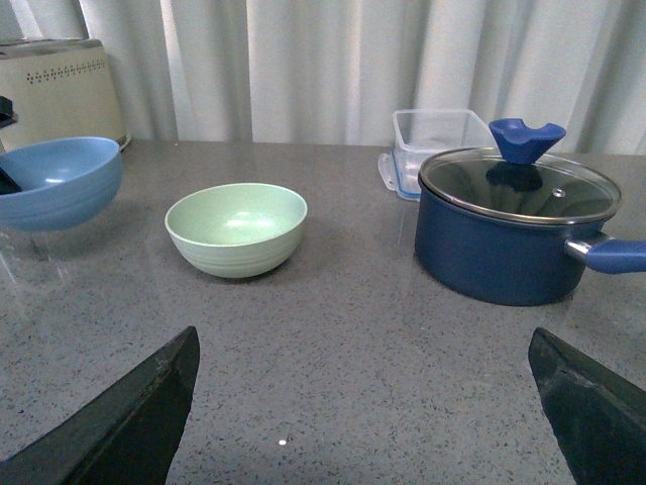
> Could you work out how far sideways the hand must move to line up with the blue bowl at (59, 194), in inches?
The lateral move that lines the hand up with the blue bowl at (59, 194) is 9.9 in left.
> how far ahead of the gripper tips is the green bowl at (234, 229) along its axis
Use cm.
The remaining forward travel before the fingers are even with the green bowl at (234, 229) is 32.0 cm.
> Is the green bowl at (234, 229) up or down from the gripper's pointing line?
In the tool frame, the vertical direction toward the green bowl at (234, 229) is down.
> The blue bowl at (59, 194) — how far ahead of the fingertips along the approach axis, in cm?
Moving straight along its axis, the tool tip reaches the level of the blue bowl at (59, 194) after 26.3 cm.
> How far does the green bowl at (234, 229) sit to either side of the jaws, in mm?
The left/right displacement of the green bowl at (234, 229) relative to the tool tip is 107 mm left.
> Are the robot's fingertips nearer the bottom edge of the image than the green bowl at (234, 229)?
Yes.
